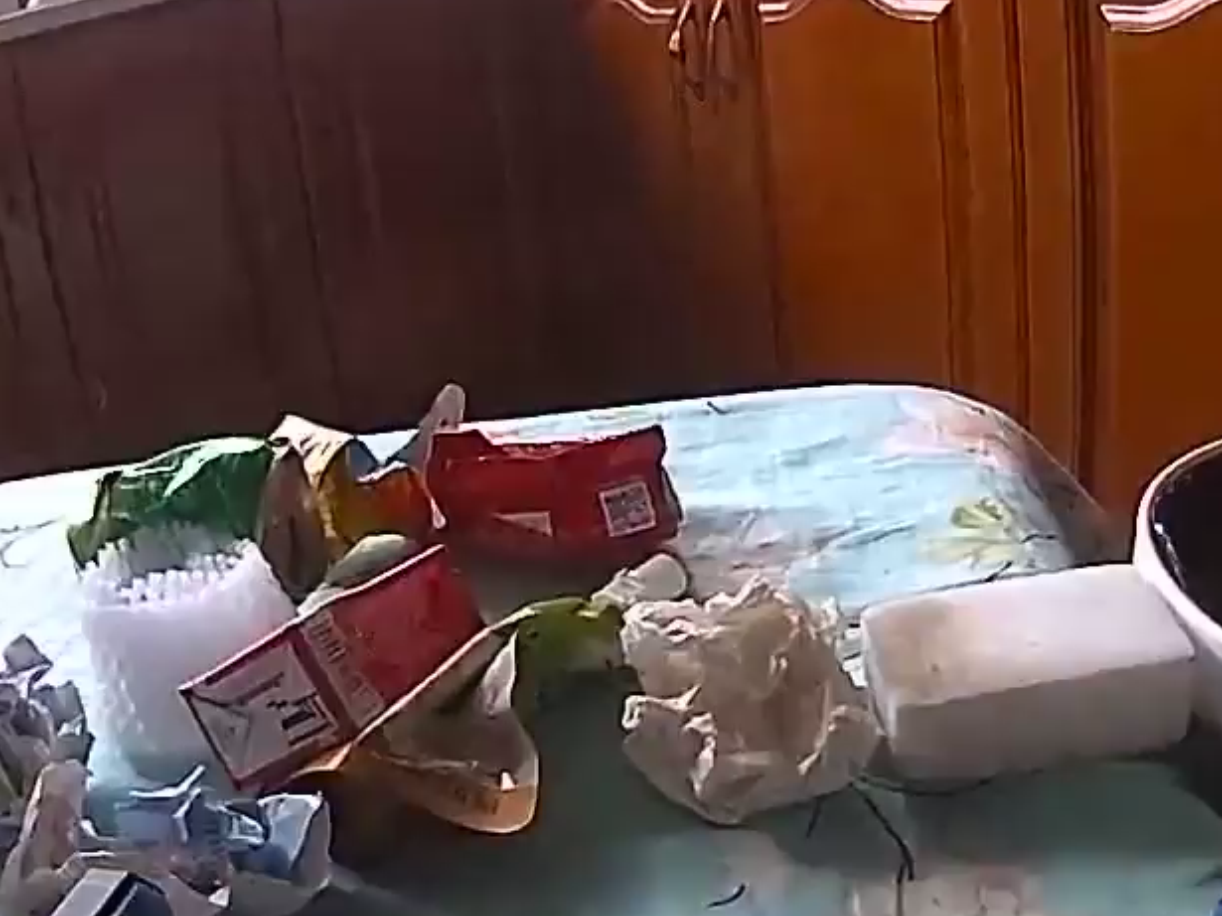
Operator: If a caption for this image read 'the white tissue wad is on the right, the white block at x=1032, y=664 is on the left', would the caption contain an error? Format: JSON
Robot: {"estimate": "yes"}
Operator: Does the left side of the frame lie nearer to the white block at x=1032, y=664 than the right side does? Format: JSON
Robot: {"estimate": "no"}
